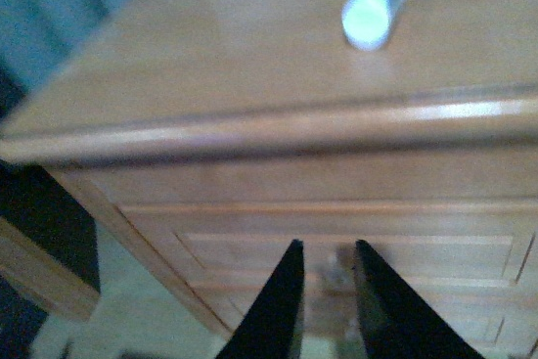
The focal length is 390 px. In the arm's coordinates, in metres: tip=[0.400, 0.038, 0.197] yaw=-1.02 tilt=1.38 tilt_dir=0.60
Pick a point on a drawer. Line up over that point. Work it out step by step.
Drawer: pixel (440, 255)
Where the gripper would land: (346, 318)
Offset right in the image: about 0.059 m
Offset up in the image: about 0.119 m
Image right, in the arm's axes = (cos(yaw), sin(yaw)) = (cos(-1.02), sin(-1.02)) = (0.523, -0.852)
Image up, in the arm's axes = (-sin(yaw), cos(yaw)) = (0.852, 0.523)
Move = offset right * image right + offset up * image up = 0.059 * (0.523, -0.852) + 0.119 * (0.852, 0.523) = (0.132, 0.012) m
Target = tip + move = (0.400, 0.038) + (0.132, 0.012) = (0.532, 0.050) m
Length of the move = sqrt(0.132^2 + 0.012^2) = 0.133 m
Already lined up (within 0.02 m)? 0.133 >= 0.02, so no
